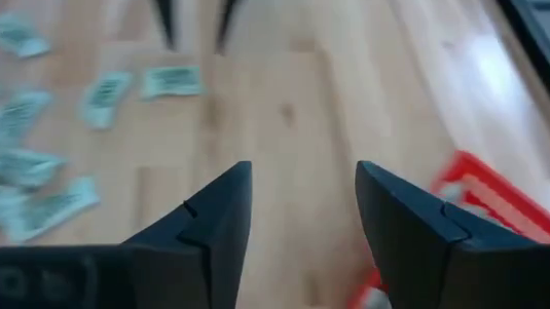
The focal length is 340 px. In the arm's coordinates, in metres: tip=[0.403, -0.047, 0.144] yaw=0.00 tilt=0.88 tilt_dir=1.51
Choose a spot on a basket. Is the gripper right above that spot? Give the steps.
Basket: pixel (497, 208)
Going straight down, the gripper lands at: (279, 253)
Offset right in the picture ≈ 0.156 m
Offset up in the picture ≈ 0.027 m
Picture right, in the arm's axes = (cos(yaw), sin(yaw)) = (cos(0.00), sin(0.00)) = (1.000, 0.000)
Picture up, in the arm's axes = (-sin(yaw), cos(yaw)) = (0.000, 1.000)
Move = offset right × picture right + offset up × picture up = 0.156 × (1.000, 0.000) + 0.027 × (0.000, 1.000) = (0.156, 0.027) m
Target = tip + move = (0.403, -0.047) + (0.156, 0.027) = (0.559, -0.020) m
Distance to move = √(0.156² + 0.027²) = 0.158 m
Lined up (within 0.02 m)? 0.158 ≥ 0.02, so no
